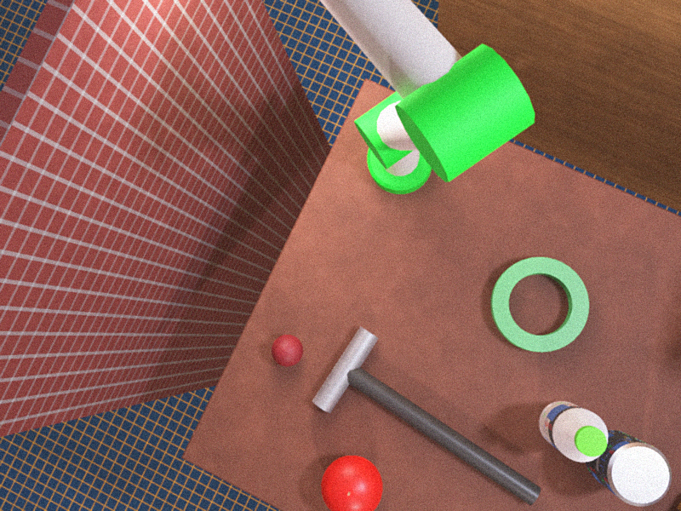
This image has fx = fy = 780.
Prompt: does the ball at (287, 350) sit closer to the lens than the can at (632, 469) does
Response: No

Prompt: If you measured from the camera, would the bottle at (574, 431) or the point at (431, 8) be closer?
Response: I'd say the bottle at (574, 431).

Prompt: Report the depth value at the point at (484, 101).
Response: It's about 19.0 in away.

